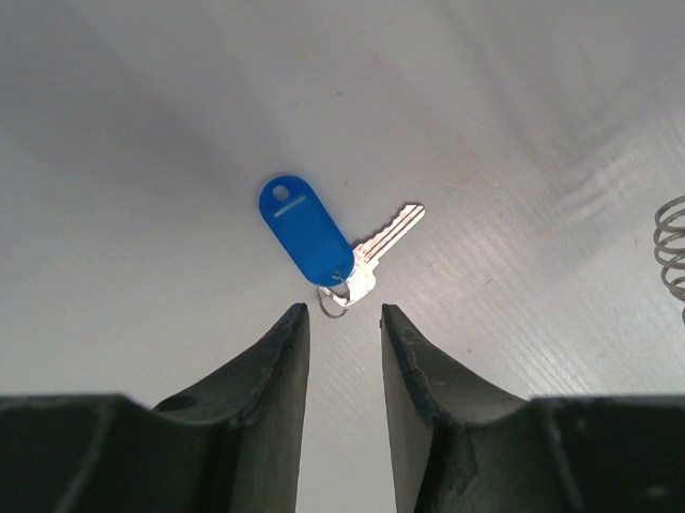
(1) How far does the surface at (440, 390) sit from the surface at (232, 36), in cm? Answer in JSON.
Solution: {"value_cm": 13.9}
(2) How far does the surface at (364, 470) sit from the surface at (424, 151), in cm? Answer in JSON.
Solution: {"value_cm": 16.1}
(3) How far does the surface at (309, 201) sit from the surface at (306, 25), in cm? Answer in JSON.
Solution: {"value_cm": 6.2}
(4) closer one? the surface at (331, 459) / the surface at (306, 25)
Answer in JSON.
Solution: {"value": "surface at (306, 25)"}
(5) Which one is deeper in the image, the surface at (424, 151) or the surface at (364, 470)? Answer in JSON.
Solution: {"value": "surface at (364, 470)"}
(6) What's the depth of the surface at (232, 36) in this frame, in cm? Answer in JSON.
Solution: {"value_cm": 15.9}
